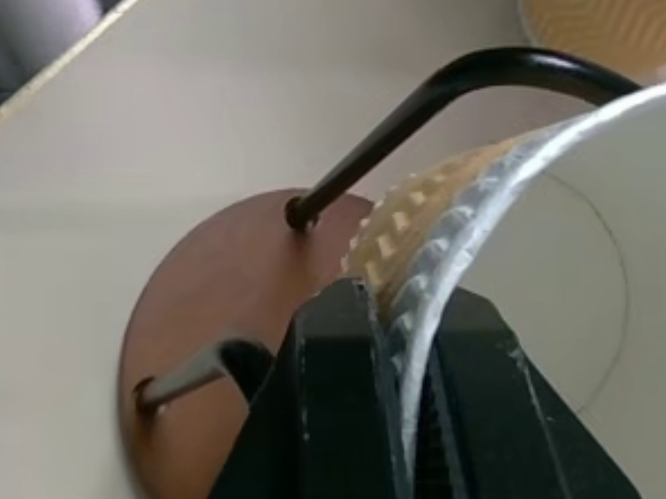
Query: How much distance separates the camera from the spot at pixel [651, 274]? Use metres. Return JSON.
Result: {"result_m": 0.145}
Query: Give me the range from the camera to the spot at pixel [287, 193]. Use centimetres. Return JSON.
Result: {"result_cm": 25.7}
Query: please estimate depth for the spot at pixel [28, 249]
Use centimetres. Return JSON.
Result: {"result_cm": 23.6}
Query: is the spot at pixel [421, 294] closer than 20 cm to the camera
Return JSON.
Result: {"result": true}
